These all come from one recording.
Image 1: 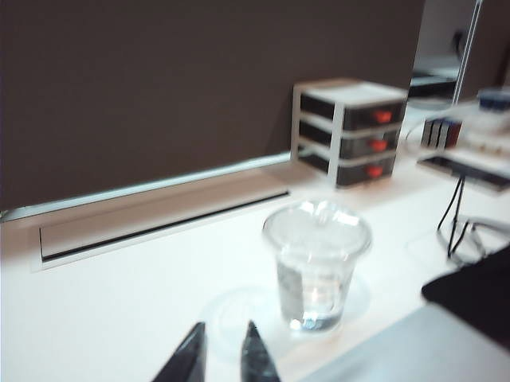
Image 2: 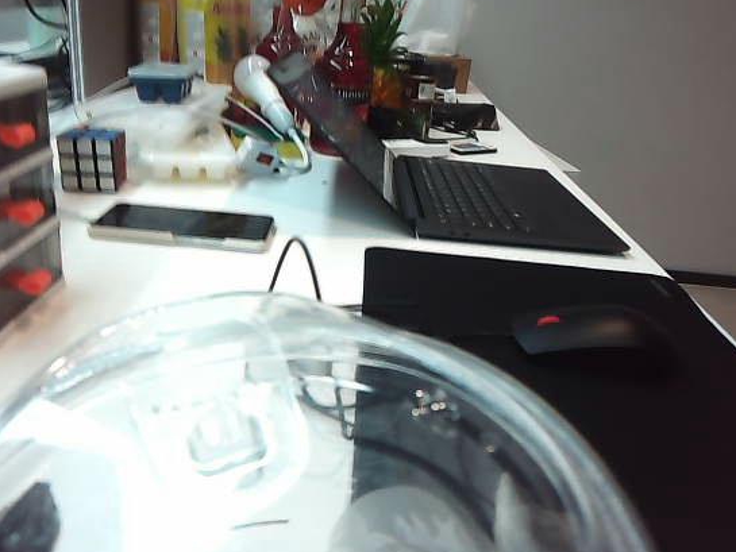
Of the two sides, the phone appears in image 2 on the left.
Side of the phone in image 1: right.
